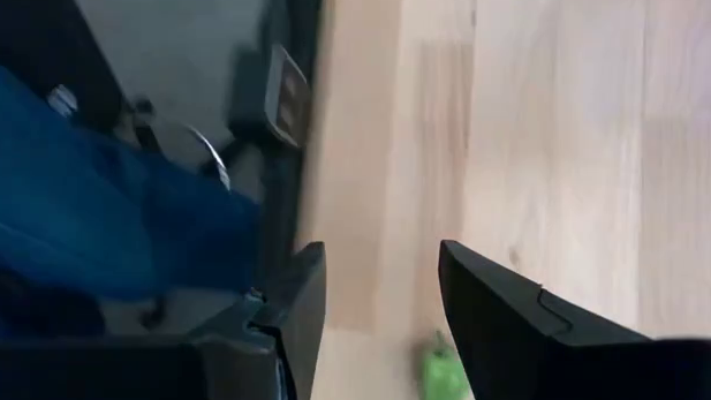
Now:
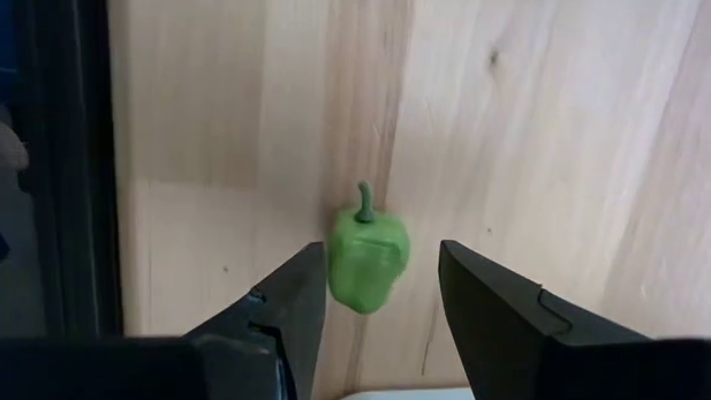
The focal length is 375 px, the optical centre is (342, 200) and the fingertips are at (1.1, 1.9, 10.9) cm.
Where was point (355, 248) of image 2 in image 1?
[436, 370]
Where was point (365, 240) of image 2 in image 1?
[442, 365]
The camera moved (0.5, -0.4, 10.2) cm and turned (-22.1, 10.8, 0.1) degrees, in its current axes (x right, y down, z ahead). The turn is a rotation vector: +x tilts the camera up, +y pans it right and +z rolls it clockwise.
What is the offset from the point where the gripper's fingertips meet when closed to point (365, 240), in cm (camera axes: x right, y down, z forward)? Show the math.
In image 1: (442, 365)
Lens distortion: small, but there's too little parallax to triangulate reliably
Depth ≈ 11.6 cm
Right of the camera = (x − centre x) × depth ÷ focal length = (365 − 342) × 11.6 ÷ 375 = 0.7 cm
Down from the camera = (y − centre y) × depth ÷ focal length = (240 − 200) × 11.6 ÷ 375 = 1.2 cm
Offset = (right, down, depth) − fingertips = (0.7, 1.2, 11.6) − (1.1, 1.9, 10.9) = (-0.4, -0.7, 0.7) cm
Between the fingers? maybe
